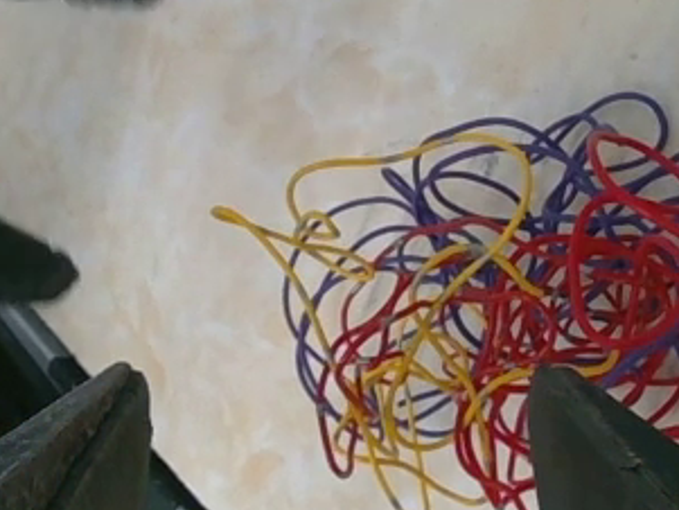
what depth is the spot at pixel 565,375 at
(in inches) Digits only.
5.2
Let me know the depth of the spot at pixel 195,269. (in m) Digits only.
0.402
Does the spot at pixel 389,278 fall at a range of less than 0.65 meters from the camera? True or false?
True.
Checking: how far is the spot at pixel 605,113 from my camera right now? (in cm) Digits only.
27.0
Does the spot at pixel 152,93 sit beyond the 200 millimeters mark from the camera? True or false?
True.
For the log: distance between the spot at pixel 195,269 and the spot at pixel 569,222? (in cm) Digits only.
18.4
